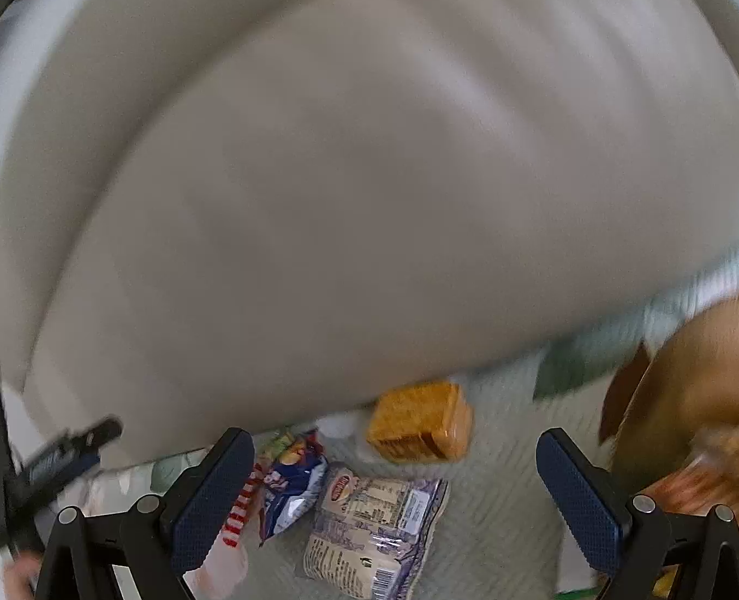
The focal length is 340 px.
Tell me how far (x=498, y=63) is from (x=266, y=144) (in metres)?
0.154

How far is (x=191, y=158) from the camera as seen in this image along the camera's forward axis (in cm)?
20.3

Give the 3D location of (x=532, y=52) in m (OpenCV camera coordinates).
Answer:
(0.094, -0.152, 0.145)

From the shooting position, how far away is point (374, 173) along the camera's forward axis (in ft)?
0.673

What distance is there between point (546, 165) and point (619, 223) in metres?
0.077

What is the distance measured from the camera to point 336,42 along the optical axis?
160 mm

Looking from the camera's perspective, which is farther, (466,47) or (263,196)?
(263,196)

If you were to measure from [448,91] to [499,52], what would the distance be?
0.139ft

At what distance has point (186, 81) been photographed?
0.171 metres

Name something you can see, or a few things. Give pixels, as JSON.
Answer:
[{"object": "green-and-white packet", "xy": [574, 576]}, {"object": "round woven basket", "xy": [716, 352]}, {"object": "clear purple-printed packet", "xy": [375, 527]}, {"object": "orange cracker pack", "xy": [421, 429]}, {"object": "blue packet", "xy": [287, 480]}]

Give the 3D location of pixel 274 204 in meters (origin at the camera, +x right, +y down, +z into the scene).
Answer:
(-0.066, -0.066, 0.222)

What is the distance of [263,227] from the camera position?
0.232 metres

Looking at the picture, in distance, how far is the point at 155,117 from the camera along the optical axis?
0.604 ft

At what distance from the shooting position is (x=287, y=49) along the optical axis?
0.535 ft

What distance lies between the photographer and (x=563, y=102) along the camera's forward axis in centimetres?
15.8

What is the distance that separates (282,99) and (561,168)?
182 millimetres
